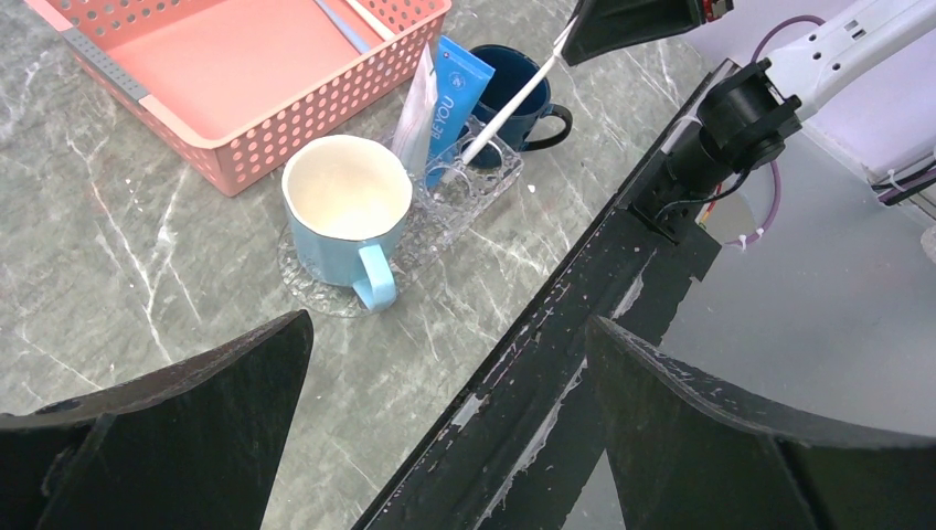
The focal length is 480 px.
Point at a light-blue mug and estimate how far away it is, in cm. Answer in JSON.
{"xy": [346, 179], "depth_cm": 34.9}
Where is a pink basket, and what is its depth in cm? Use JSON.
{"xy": [242, 76], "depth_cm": 46.5}
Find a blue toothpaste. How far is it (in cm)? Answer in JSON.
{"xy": [463, 72], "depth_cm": 34.7}
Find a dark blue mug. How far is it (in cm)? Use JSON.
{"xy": [514, 66], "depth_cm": 46.7}
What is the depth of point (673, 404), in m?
0.086
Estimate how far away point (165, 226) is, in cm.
38.5
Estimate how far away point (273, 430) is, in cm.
12.1
